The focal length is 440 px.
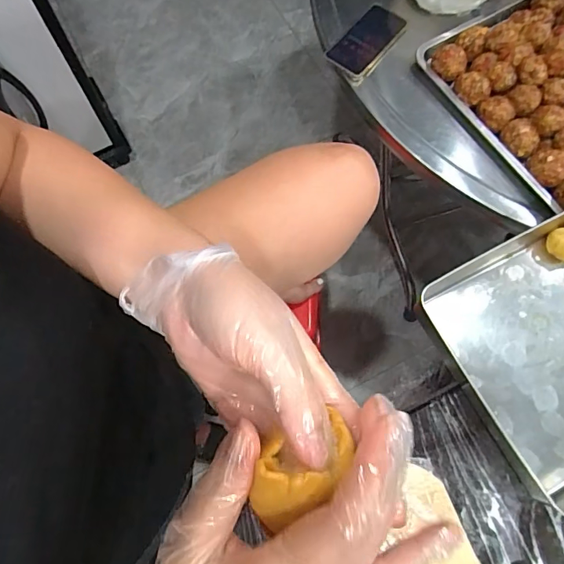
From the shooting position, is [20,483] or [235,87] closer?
[20,483]

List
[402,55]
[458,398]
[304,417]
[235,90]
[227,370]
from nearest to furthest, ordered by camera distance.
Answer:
[304,417], [227,370], [458,398], [402,55], [235,90]

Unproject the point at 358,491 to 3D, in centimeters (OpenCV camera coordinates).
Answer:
(2.9, 8.0, 17.1)

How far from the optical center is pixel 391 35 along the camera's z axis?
0.766m

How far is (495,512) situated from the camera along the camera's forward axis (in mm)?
524

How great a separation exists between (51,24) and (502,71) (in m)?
1.061

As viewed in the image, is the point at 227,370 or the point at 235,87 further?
the point at 235,87

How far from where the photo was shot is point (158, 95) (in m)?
1.722

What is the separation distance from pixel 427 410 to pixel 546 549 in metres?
0.190

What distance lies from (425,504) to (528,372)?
21.9 cm

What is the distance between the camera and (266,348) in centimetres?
19.4

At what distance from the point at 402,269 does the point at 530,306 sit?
780 mm

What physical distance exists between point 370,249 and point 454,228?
26.6 centimetres

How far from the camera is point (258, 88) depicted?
69.54 inches

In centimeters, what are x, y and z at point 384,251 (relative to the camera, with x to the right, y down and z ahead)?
(34.7, -10.7, 148.8)

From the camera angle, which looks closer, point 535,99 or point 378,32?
point 535,99

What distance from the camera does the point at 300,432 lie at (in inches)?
7.36

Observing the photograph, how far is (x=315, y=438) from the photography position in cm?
18.7

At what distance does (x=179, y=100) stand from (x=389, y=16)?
111.9 centimetres

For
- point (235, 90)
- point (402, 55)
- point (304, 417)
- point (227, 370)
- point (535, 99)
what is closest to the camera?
point (304, 417)

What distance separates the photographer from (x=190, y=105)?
1.680 m

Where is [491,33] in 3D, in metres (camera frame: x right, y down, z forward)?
(0.345, -0.410, 0.707)

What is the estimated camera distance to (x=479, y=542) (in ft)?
1.684
